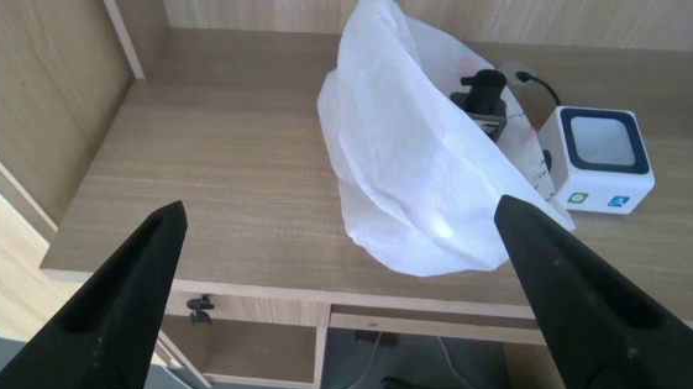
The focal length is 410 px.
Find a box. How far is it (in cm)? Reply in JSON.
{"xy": [591, 137], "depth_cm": 43.5}
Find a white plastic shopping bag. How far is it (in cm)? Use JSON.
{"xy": [426, 173], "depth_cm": 33.5}
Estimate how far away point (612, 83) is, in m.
0.590
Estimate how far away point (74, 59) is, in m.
0.471
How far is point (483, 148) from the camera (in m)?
0.307
